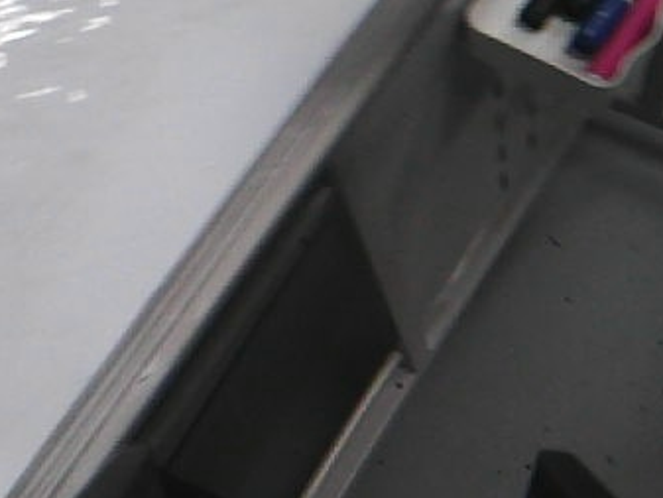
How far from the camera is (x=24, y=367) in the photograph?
10.63 inches

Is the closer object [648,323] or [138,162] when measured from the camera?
[138,162]

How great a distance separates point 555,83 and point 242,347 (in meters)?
0.197

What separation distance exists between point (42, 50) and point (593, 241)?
3.146 ft

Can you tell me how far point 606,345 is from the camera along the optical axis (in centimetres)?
108.9

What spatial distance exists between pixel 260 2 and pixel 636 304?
0.895 metres

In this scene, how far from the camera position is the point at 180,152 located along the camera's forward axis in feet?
0.946

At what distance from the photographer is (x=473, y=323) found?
112.7 centimetres

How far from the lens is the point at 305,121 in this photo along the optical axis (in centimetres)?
30.7

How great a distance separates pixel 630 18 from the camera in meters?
0.475

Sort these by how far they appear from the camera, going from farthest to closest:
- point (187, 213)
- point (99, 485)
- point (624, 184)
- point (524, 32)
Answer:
point (624, 184) > point (524, 32) > point (187, 213) > point (99, 485)

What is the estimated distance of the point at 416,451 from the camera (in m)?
1.080

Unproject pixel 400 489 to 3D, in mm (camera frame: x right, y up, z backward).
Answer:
(76, -264, -1068)

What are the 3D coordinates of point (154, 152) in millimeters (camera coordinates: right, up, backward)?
(-52, 28, -284)

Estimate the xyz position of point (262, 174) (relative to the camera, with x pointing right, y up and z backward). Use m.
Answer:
(-0.021, 0.023, -0.301)

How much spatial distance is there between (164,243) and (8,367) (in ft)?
0.182

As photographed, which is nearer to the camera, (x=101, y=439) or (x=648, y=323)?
(x=101, y=439)

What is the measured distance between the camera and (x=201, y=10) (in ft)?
0.945

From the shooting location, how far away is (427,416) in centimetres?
109.3

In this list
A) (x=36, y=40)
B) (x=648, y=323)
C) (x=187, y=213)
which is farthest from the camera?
(x=648, y=323)

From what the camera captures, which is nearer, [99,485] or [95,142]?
[99,485]

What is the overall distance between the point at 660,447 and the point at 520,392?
15.5cm

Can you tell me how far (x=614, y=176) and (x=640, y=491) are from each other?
1.223 ft
